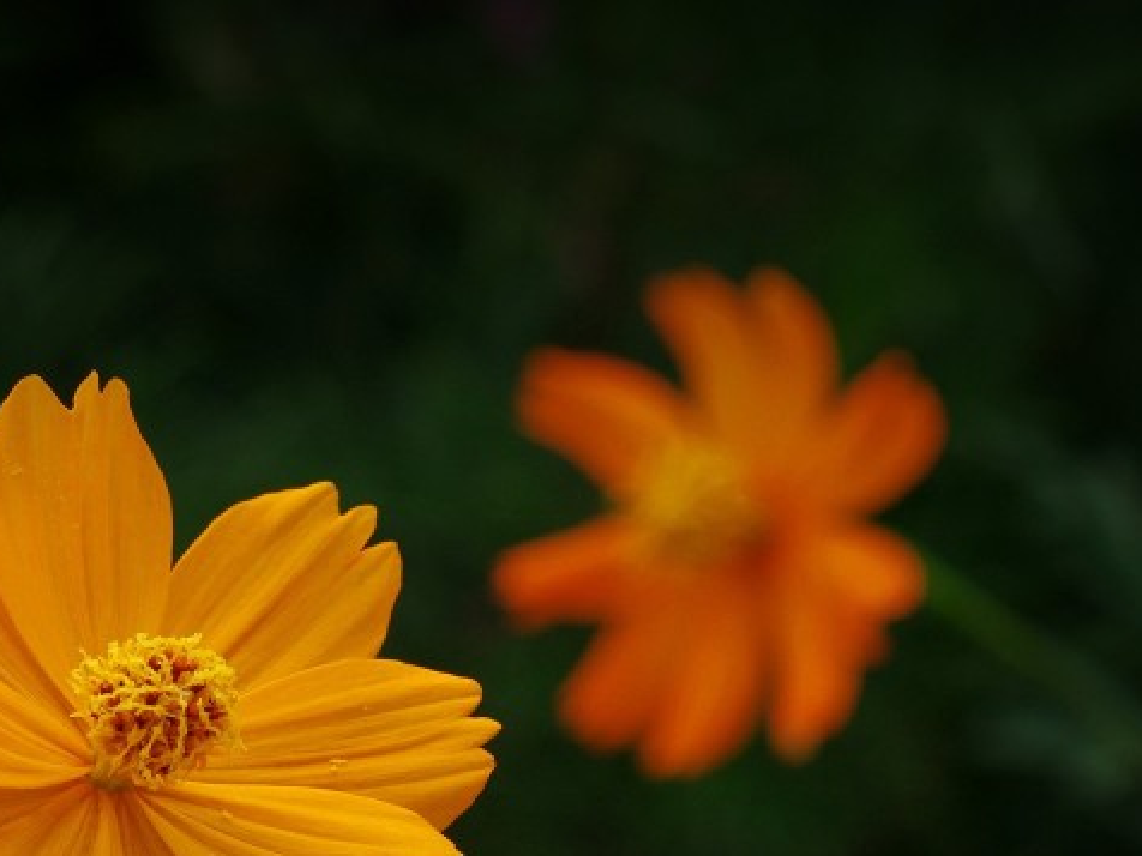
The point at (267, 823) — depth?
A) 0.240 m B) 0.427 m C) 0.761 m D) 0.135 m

A

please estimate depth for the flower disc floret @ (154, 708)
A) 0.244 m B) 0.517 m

A

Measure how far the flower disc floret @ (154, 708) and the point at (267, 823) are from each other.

0.013 m

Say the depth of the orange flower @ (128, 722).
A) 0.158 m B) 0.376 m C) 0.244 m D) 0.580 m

C

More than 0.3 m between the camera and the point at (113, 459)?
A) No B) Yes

A

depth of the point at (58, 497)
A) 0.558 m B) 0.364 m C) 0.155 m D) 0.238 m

D

